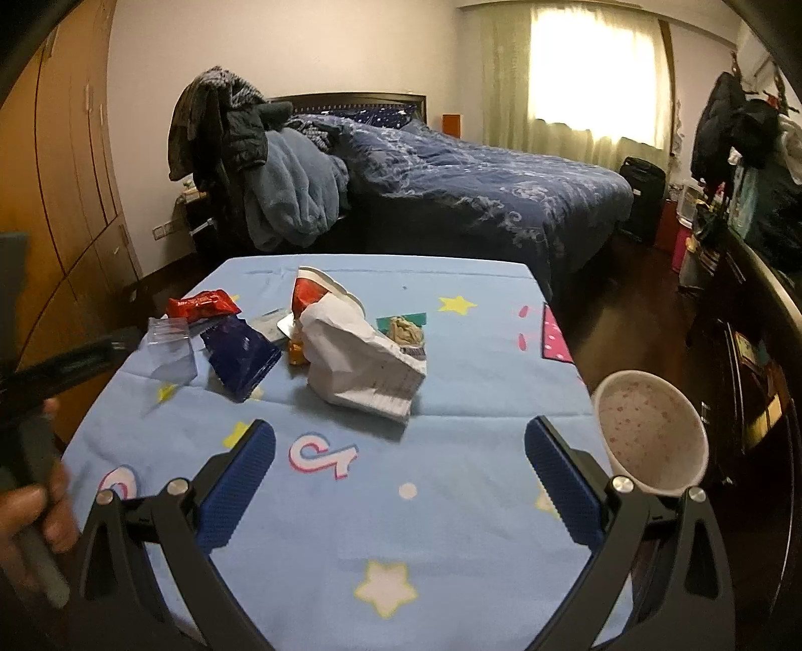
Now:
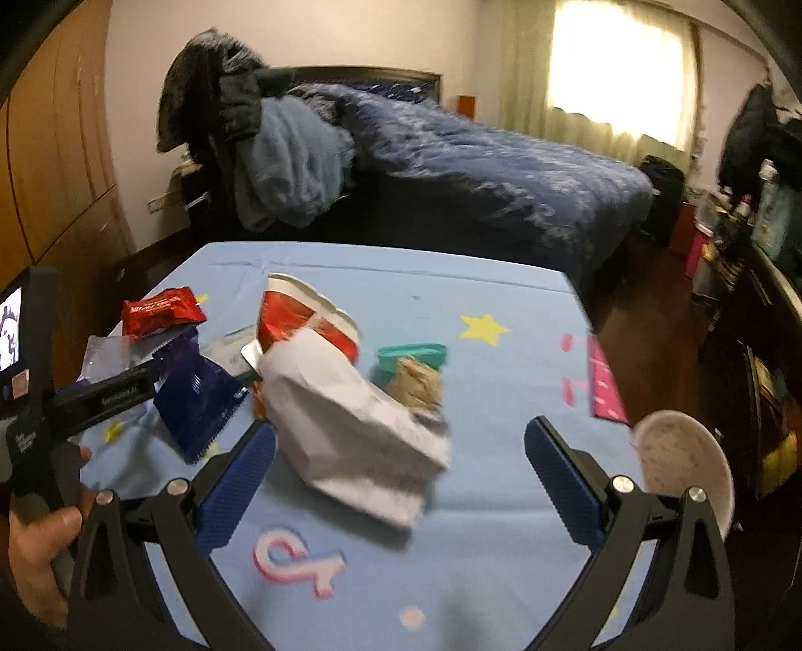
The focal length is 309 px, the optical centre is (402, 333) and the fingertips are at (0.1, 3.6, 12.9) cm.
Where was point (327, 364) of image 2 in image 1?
[344, 312]
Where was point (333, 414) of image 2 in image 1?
[350, 342]
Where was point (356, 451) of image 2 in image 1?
[364, 369]
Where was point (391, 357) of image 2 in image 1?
[386, 320]
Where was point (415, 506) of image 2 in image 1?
[407, 406]
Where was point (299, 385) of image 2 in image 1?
[328, 324]
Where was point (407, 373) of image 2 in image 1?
[398, 326]
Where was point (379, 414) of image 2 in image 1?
[379, 341]
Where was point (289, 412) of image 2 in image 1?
[321, 342]
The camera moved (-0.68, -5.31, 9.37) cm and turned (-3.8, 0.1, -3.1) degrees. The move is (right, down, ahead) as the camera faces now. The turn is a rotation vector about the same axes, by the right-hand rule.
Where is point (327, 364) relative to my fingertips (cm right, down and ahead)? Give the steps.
In image 1: (344, 312)
Lens distortion: small
Corrected for the turn = (344, 312) rotated by (3.8, -0.1, 3.1) degrees = (345, 288)
Disparity in y = 288 - 364 = -76 px
Pixels from centre = 288 - 333 = -45 px
Depth = (focal length · move down - pixels from centre · move ahead) / disparity = (309 · (-5.31) - (-45) · 9.37) / (-76) = (-1640.79 - (-421.65)) / (-76) = -1219.14 / (-76) = 16.0 cm
Right of the camera = (x - centre x) · depth / focal length = (327 - 402) · 16.0 / 309 = -3.9 cm
Down from the camera = (y - centre y) · depth / focal length = (364 - 333) · 16.0 / 309 = 1.6 cm
From the fingertips = (right, down, depth) - fingertips = (-3.9, 1.6, 16.0) - (0.1, 3.6, 12.9) = (-4.0, -2.0, 3.1) cm
Between the fingers? no
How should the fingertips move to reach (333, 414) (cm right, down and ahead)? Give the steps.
In image 1: (350, 342)
Lens distortion: small
Corrected for the turn = (350, 342) rotated by (3.8, -0.1, 3.1) degrees = (350, 319)
Disparity in y = 319 - 414 = -95 px
Pixels from centre = 319 - 333 = -14 px
Depth = (focal length · move down - pixels from centre · move ahead) / disparity = (309 · (-5.31) - (-14) · 9.37) / (-95) = (-1640.79 - (-131.18)) / (-95) = -1509.61 / (-95) = 15.9 cm
Right of the camera ≈ -3.7 cm
Down from the camera ≈ 4.3 cm
From the fingertips = (right, down, depth) - fingertips = (-3.7, 4.3, 15.9) - (0.1, 3.6, 12.9) = (-3.8, 0.7, 3.0) cm
Between the fingers? no
